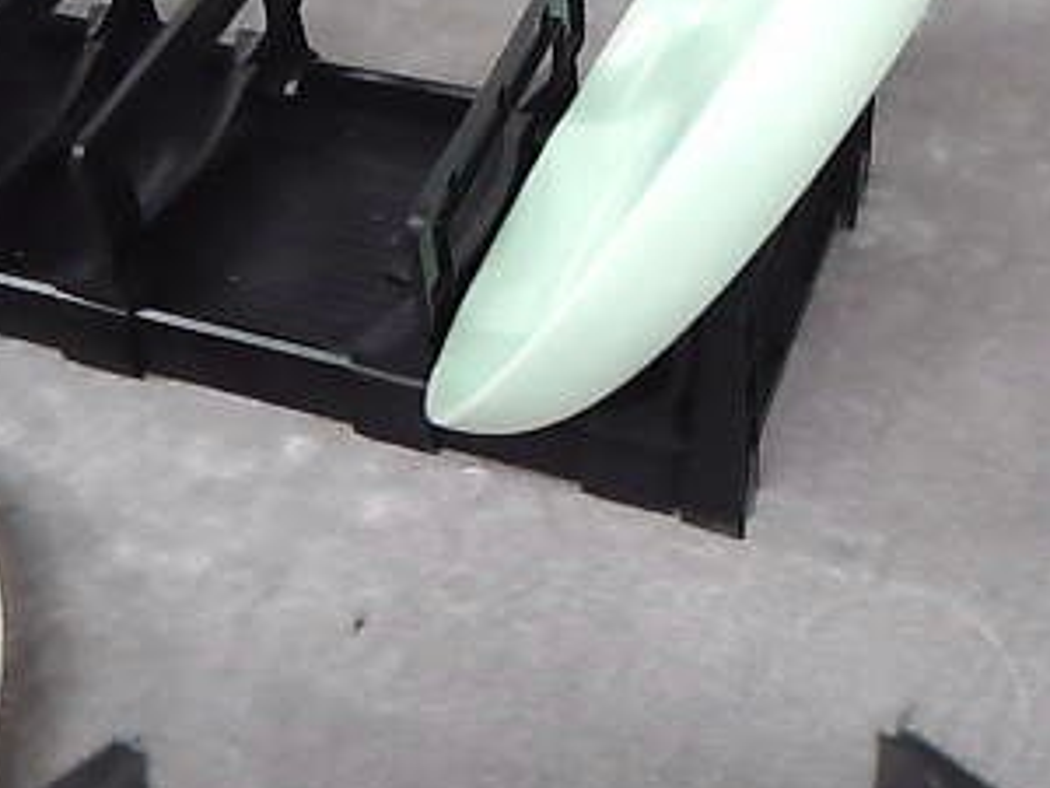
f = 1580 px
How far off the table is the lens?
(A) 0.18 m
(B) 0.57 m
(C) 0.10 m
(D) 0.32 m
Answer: D
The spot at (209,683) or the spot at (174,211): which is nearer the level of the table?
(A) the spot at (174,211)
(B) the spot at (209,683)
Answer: B
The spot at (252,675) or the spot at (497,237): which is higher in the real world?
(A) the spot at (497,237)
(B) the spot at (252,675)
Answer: A
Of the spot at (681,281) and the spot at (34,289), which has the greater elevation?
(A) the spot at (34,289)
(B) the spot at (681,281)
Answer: B
